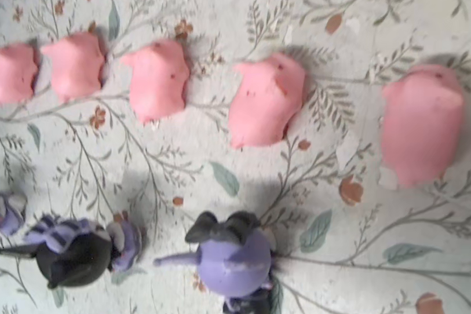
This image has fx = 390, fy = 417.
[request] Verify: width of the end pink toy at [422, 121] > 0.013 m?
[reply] yes
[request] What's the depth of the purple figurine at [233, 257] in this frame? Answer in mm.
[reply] 168
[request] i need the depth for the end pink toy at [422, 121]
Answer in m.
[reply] 0.15
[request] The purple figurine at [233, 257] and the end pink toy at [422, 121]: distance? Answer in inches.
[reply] 4
